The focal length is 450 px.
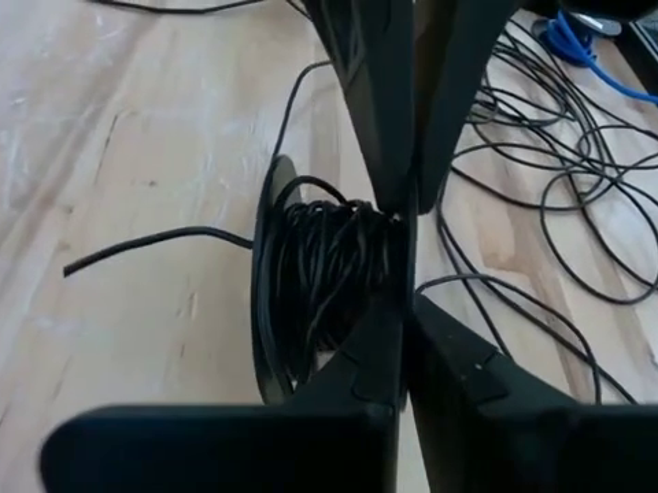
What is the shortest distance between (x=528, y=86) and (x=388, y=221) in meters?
0.276

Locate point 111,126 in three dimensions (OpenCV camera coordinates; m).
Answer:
(-0.094, -0.052, 0.197)

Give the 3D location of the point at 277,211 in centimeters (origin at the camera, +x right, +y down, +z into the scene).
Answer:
(-1.4, -0.9, 12.0)

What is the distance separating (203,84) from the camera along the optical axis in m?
0.229

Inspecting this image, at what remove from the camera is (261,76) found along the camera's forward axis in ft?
0.804

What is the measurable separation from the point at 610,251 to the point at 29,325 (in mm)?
272

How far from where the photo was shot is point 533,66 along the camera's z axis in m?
0.342

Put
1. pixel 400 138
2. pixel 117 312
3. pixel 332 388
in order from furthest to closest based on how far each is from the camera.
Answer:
pixel 117 312, pixel 400 138, pixel 332 388

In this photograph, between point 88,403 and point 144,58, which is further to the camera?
point 144,58

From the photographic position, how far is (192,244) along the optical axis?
17.5cm

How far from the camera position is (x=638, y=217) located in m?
0.267

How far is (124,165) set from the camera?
0.188 metres

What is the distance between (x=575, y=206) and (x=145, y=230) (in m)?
0.234

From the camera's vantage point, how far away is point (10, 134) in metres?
0.181

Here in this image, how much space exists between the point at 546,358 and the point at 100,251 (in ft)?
0.607

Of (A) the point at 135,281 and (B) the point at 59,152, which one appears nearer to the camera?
(A) the point at 135,281

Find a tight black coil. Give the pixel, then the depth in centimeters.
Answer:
[320,288], 11.0 centimeters

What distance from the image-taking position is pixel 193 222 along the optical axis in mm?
181
